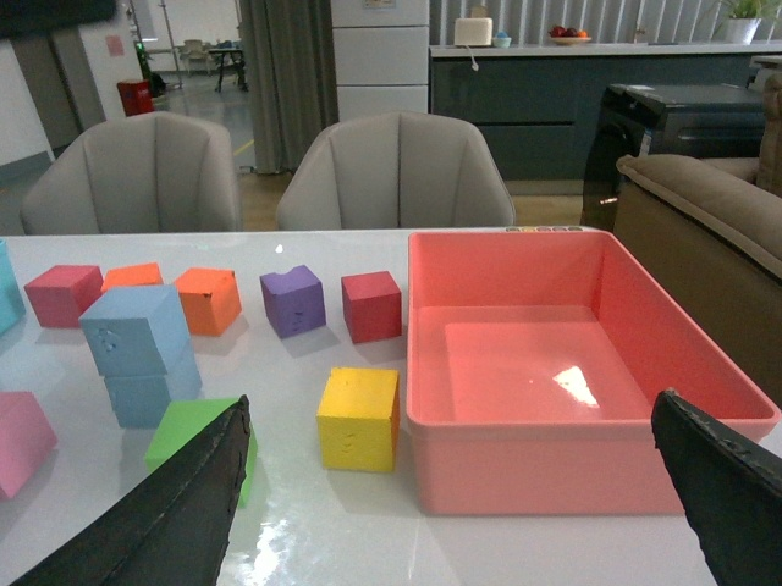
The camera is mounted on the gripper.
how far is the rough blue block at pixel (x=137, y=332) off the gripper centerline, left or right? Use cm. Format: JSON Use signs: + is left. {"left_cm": 22.1}
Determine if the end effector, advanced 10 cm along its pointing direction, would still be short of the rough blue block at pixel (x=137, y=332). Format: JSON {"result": true}
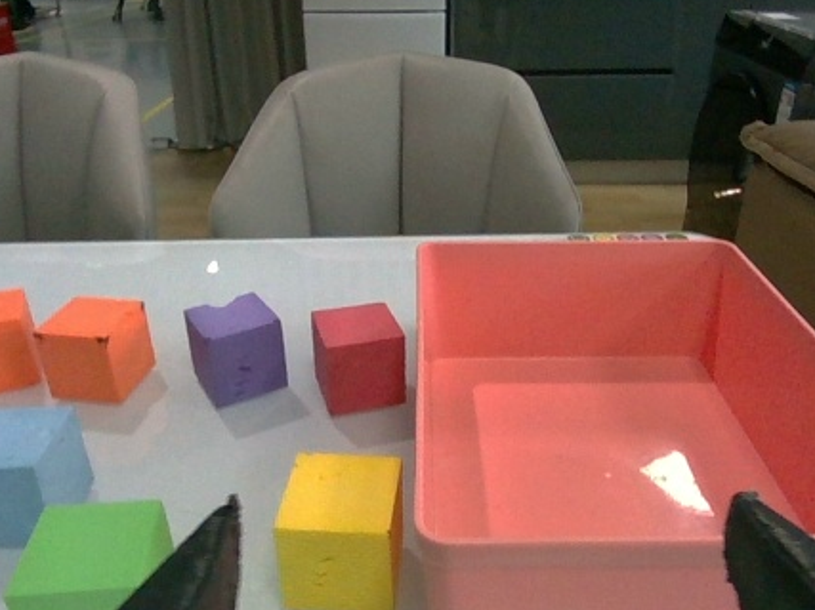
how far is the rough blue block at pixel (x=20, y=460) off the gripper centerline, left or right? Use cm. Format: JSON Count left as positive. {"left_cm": 22.0}
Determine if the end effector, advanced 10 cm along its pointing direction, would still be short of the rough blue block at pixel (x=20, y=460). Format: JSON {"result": true}
